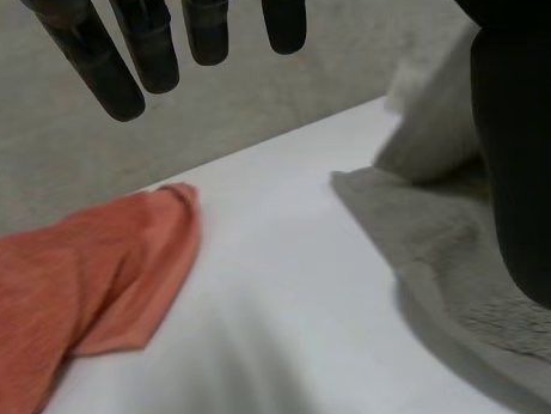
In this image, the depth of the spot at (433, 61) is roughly 31.0 in.
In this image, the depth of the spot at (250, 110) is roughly 27.9 in.
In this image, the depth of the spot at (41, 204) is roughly 25.8 in.
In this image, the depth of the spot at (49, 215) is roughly 26.1 in.
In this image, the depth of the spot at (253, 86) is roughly 27.5 in.
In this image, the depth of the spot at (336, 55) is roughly 28.6 in.
